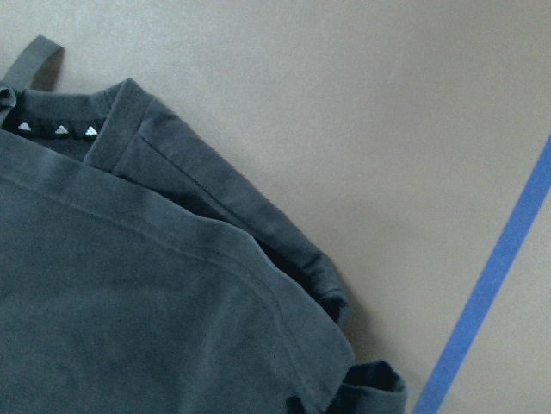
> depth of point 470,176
187mm.
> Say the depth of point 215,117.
208mm.
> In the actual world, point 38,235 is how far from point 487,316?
232mm.
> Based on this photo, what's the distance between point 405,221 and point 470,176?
36mm.
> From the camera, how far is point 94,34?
210mm.
